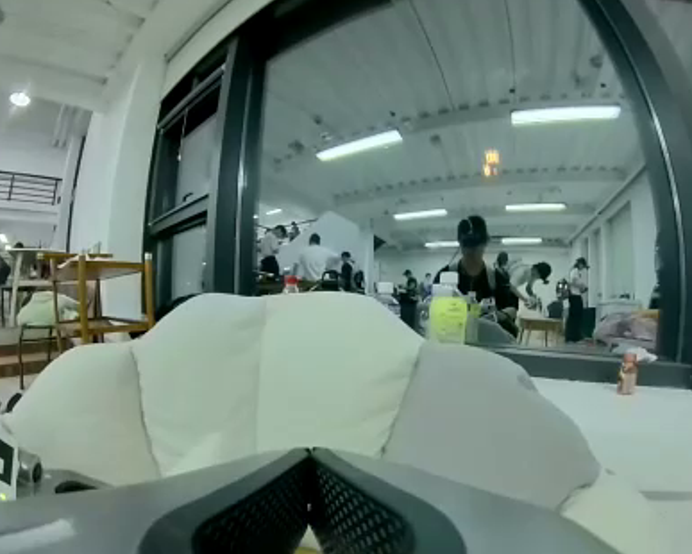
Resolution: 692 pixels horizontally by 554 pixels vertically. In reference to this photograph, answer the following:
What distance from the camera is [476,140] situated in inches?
138.29

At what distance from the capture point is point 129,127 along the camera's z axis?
1.53m

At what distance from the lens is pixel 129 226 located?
1.57 m

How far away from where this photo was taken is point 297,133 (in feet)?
11.85

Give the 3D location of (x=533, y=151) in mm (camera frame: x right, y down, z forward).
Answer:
(2756, -1917, 3561)

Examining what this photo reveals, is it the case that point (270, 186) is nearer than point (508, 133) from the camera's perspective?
No

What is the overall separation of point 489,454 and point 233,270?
125.2cm

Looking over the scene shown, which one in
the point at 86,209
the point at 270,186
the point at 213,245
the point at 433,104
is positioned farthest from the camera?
the point at 270,186

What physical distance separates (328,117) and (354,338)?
364.4cm

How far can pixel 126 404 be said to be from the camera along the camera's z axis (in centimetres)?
29.1

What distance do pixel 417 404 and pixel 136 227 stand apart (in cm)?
210.9

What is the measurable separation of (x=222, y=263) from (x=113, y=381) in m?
0.96

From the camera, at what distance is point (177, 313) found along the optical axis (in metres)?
0.40

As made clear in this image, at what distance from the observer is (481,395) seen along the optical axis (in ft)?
0.90

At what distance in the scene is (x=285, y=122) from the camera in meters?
3.34

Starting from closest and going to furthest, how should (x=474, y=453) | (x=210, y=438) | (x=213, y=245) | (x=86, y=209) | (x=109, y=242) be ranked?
(x=474, y=453)
(x=210, y=438)
(x=213, y=245)
(x=109, y=242)
(x=86, y=209)

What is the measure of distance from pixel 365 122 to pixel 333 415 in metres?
3.82

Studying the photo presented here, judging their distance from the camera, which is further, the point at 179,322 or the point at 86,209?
the point at 86,209

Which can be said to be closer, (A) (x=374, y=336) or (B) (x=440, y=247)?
(A) (x=374, y=336)

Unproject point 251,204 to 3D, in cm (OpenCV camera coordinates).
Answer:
(-48.1, -38.6, 135.3)

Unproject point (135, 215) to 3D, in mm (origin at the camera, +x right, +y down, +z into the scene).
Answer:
(-1469, -494, 1602)

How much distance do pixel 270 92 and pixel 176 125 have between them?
5.114 ft

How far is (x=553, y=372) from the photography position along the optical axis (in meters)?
0.55
